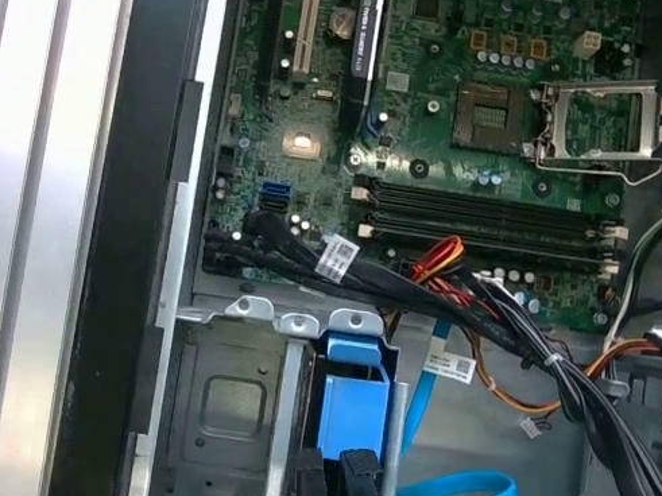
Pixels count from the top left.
Operator: Depth to the motherboard located at (477, 89), please. Give it in cm. Format: JSON
Robot: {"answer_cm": 33.1}
